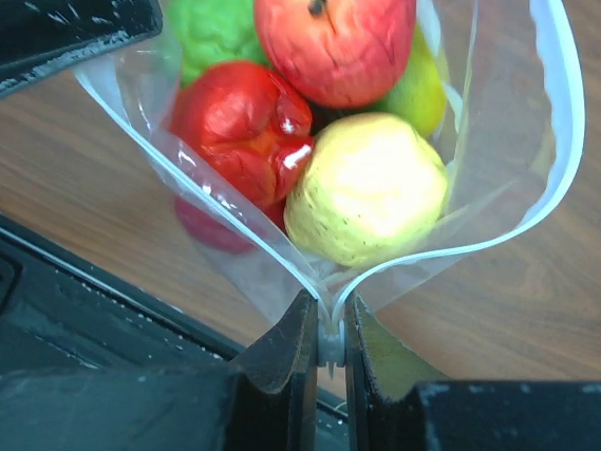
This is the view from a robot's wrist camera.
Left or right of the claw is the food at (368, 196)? right
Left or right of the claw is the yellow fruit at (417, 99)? right
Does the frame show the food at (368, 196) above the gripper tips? yes
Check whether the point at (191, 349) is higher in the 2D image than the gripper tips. no
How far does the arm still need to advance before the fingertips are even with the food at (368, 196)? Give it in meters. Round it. 0.05 meters
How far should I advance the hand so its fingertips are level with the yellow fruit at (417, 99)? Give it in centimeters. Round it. 11 centimeters
